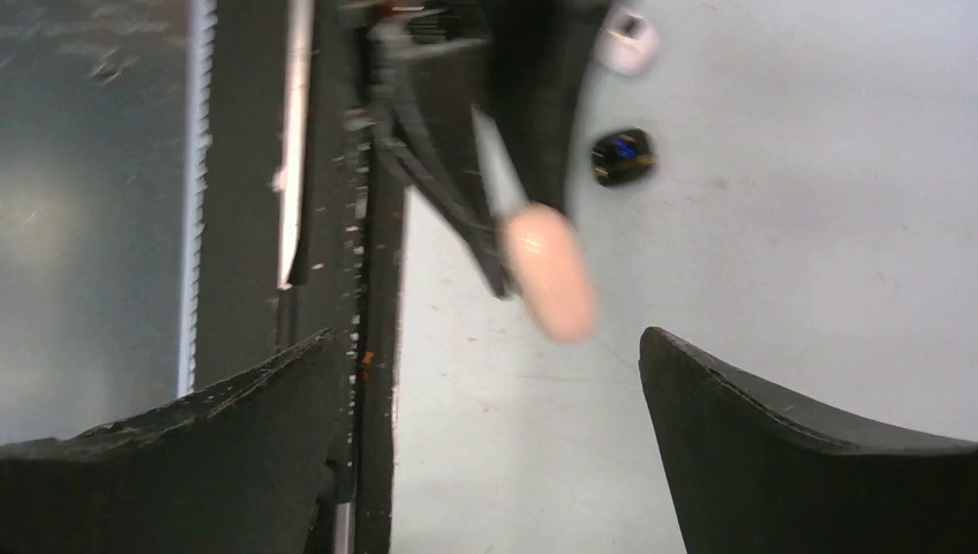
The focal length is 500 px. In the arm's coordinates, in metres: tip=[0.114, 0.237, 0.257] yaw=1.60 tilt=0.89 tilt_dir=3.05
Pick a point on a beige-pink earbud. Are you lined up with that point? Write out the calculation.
Beige-pink earbud: pixel (541, 248)
Where the gripper would land if lowered vertically: (448, 298)
Error right in the picture ≈ 0.022 m
Error up in the picture ≈ 0.027 m
Picture right, in the arm's axes = (cos(yaw), sin(yaw)) = (cos(1.60), sin(1.60)) = (-0.029, 1.000)
Picture up, in the arm's axes = (-sin(yaw), cos(yaw)) = (-1.000, -0.029)
Move = error right * picture right + error up * picture up = 0.022 * (-0.029, 1.000) + 0.027 * (-1.000, -0.029) = (-0.028, 0.021) m
Target = tip + move = (0.114, 0.237) + (-0.028, 0.021) = (0.086, 0.258) m
Length of the move = sqrt((-0.028)^2 + 0.021^2) = 0.035 m
Lined up (within 0.02 m)? 0.035 >= 0.02, so no
